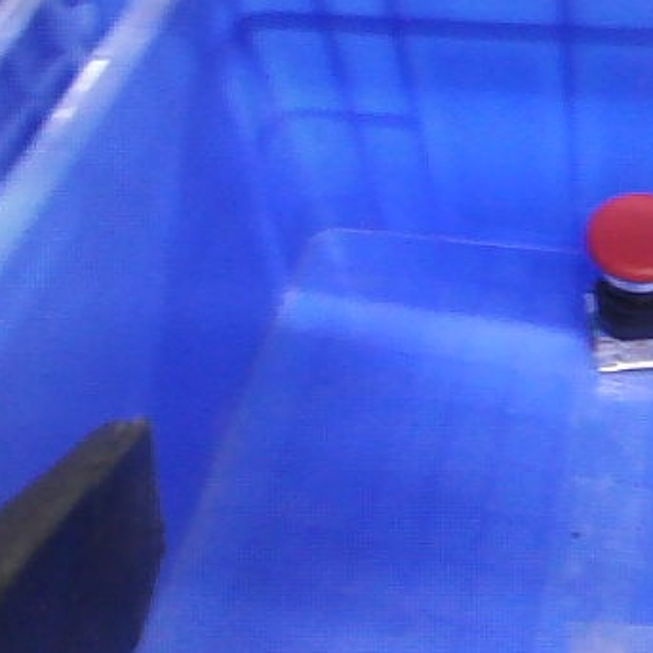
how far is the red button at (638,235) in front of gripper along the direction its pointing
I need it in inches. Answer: 7.9
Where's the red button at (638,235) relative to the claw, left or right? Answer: right
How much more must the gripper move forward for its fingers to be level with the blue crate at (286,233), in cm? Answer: 29.2
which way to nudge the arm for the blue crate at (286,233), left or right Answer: left
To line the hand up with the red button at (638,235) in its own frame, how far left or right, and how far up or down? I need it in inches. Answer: 3.2 right / 1.8 down
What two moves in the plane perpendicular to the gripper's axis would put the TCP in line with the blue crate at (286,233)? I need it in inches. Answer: 2.1 left / 3.1 down
